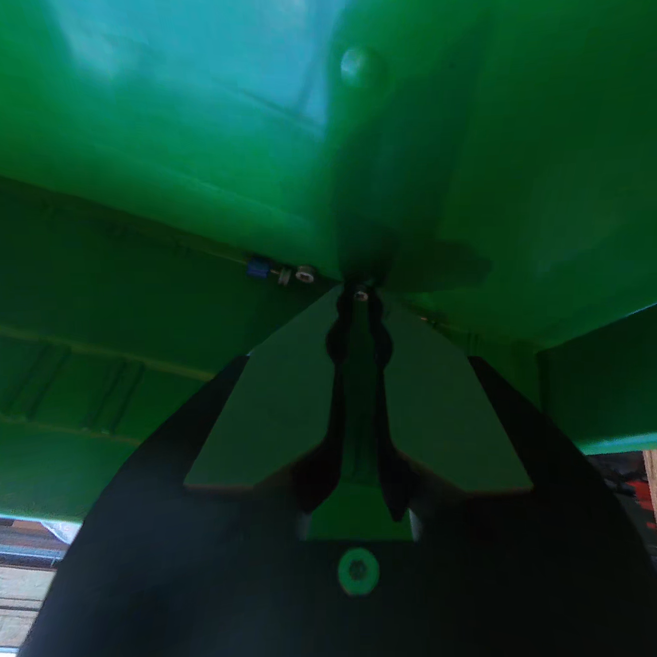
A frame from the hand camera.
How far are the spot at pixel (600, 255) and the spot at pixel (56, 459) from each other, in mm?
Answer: 184
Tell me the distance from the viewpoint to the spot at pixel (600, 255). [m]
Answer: 0.108
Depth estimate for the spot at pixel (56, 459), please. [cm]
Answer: 12.0
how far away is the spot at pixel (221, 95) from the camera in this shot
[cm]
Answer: 8.9
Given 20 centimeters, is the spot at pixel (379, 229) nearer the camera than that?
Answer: Yes
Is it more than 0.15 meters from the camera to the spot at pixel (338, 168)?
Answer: No
